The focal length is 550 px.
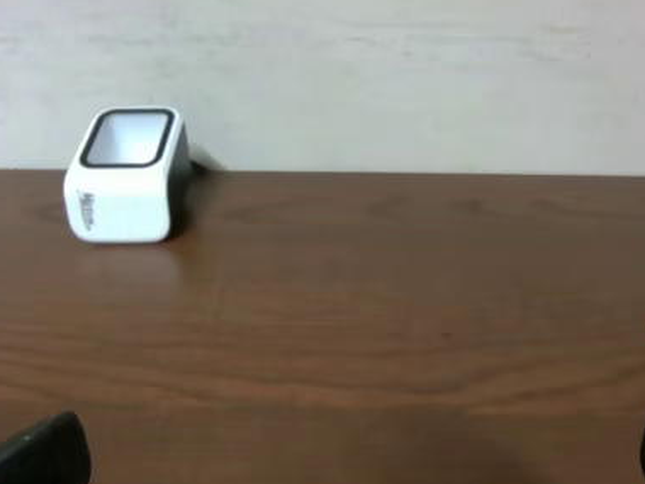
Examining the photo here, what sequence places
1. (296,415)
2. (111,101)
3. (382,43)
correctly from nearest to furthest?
(296,415)
(382,43)
(111,101)

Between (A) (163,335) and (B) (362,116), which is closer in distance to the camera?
(A) (163,335)

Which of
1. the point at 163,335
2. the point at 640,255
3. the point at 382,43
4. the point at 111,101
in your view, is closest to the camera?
the point at 163,335

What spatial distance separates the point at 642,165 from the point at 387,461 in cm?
47.8

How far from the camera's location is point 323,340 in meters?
0.371

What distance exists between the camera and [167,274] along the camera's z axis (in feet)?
1.471

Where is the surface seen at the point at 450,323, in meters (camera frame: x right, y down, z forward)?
(0.090, 0.057, 0.380)

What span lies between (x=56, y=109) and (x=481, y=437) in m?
0.560

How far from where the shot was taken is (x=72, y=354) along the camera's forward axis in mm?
368

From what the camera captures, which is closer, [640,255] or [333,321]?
[333,321]

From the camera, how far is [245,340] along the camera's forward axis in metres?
0.375

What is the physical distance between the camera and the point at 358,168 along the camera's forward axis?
61.5 centimetres

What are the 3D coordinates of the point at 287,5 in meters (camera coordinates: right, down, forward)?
(-0.033, -0.227, 0.539)

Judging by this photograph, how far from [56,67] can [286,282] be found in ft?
1.214

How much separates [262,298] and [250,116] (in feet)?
0.844

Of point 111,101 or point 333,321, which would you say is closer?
point 333,321

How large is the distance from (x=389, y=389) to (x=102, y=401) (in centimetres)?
17.1

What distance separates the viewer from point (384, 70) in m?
0.560

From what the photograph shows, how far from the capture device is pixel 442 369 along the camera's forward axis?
0.341 metres

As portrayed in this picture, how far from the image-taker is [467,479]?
0.893ft

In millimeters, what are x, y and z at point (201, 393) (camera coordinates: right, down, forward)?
(-73, 91, 334)

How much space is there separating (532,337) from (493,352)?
33 mm

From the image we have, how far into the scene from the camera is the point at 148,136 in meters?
0.491
